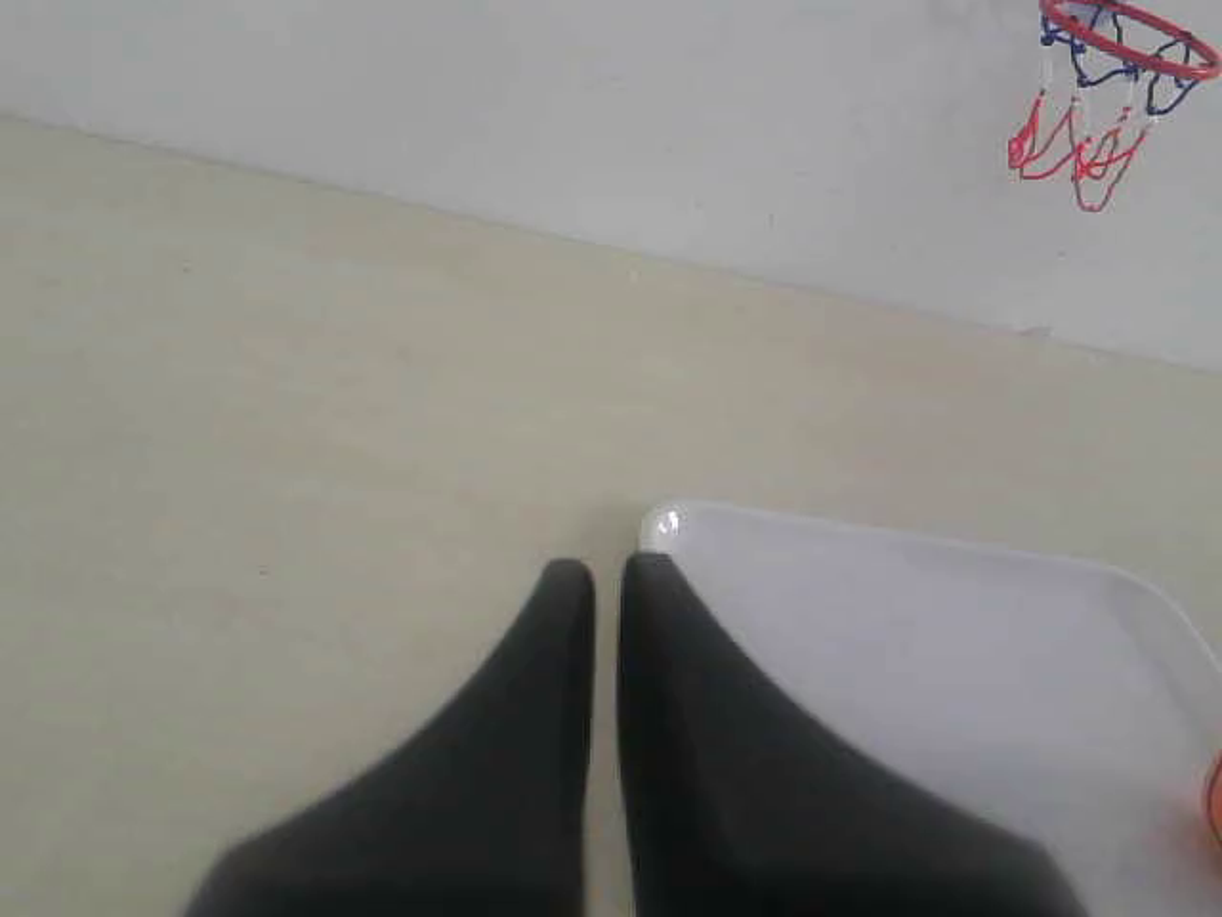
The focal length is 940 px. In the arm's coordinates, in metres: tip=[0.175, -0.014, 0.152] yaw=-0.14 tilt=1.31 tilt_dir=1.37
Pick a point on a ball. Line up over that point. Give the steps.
Ball: pixel (1215, 803)
Spot straight below the gripper: below the picture
Gap right in the picture ~ 0.267 m
Gap up in the picture ~ 0.121 m
Picture right, in the arm's axes = (cos(yaw), sin(yaw)) = (cos(-0.14), sin(-0.14)) = (0.990, -0.140)
Picture up, in the arm's axes = (-sin(yaw), cos(yaw)) = (0.140, 0.990)
Move = gap right * picture right + gap up * picture up = 0.267 * (0.990, -0.140) + 0.121 * (0.140, 0.990) = (0.281, 0.082) m
New position = tip + move = (0.175, -0.014) + (0.281, 0.082) = (0.456, 0.068) m
Length of the move = sqrt(0.281**2 + 0.082**2) = 0.293 m
Lined up already (within 0.02 m)? 0.293 >= 0.02, so no
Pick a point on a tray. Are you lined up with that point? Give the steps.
Tray: pixel (919, 633)
Spot straight below the gripper: below the picture
Gap right in the picture ~ 0.179 m
Gap up in the picture ~ 0.199 m
Picture right, in the arm's axes = (cos(yaw), sin(yaw)) = (cos(-0.14), sin(-0.14)) = (0.990, -0.140)
Picture up, in the arm's axes = (-sin(yaw), cos(yaw)) = (0.140, 0.990)
Move = gap right * picture right + gap up * picture up = 0.179 * (0.990, -0.140) + 0.199 * (0.140, 0.990) = (0.205, 0.172) m
New position = tip + move = (0.175, -0.014) + (0.205, 0.172) = (0.380, 0.158) m
Length of the move = sqrt(0.205**2 + 0.172**2) = 0.268 m
Lined up (within 0.02 m)? 0.268 >= 0.02, so no
